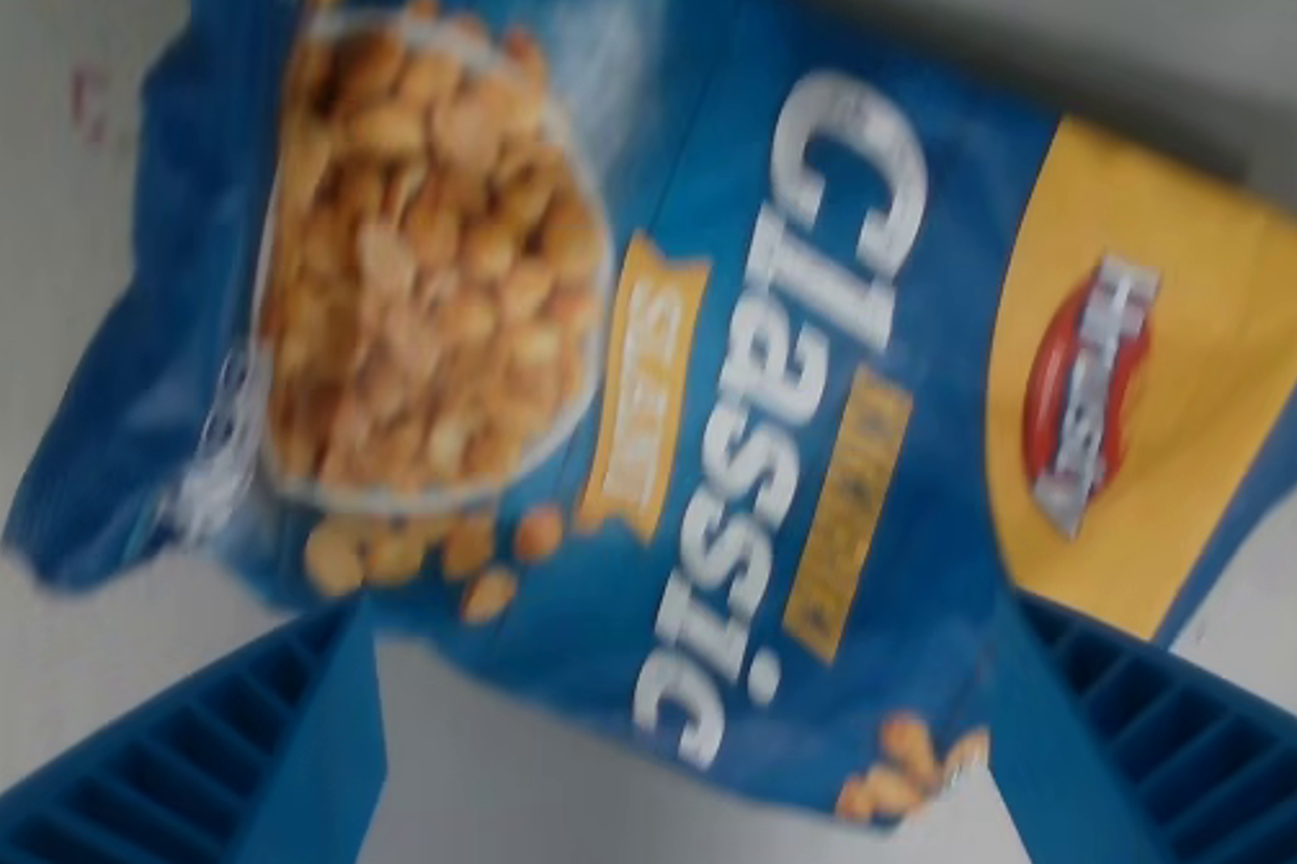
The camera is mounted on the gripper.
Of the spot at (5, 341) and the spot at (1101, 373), the spot at (5, 341) is lower.
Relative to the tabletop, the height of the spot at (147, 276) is 0.034 metres.
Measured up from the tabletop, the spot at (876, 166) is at 0.019 metres.
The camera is 0.296 metres above the tabletop.
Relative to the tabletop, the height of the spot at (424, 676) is 0.000 metres.
